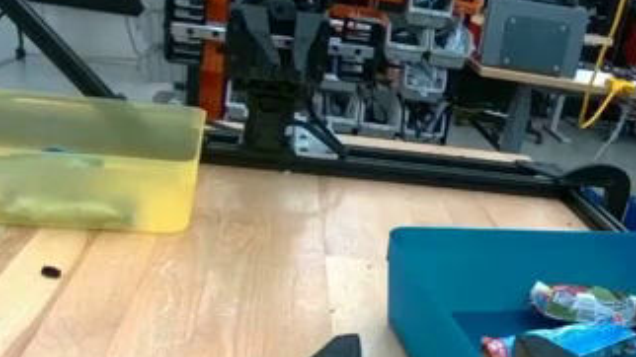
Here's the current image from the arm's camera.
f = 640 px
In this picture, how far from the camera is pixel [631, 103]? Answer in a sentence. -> Pixel [631, 103] lies at roughly 234.5 cm from the camera.
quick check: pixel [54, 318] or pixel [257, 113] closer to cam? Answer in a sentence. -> When pixel [54, 318] and pixel [257, 113] are compared by distance to the camera, the closer is pixel [54, 318].
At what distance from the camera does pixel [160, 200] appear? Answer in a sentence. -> From the lens, pixel [160, 200] is about 56.6 cm away.
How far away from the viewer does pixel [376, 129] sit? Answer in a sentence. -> By my estimate, pixel [376, 129] is 237.2 cm from the camera.
